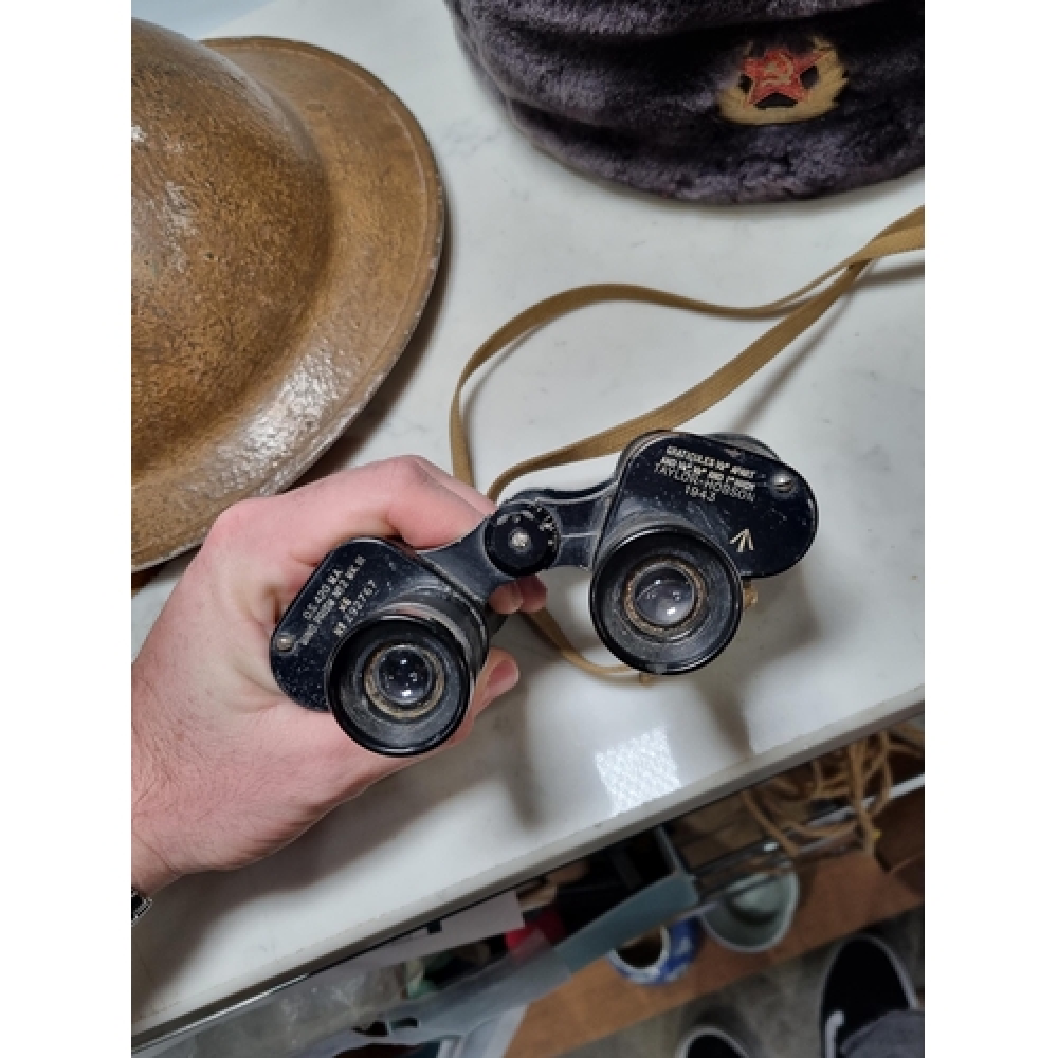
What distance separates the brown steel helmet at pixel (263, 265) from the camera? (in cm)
61.3
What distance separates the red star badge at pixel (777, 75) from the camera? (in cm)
59.1
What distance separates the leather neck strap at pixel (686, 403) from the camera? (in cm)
62.0
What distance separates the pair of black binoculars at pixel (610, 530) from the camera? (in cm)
48.7
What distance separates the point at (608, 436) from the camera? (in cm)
62.1
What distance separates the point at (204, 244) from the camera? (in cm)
59.6
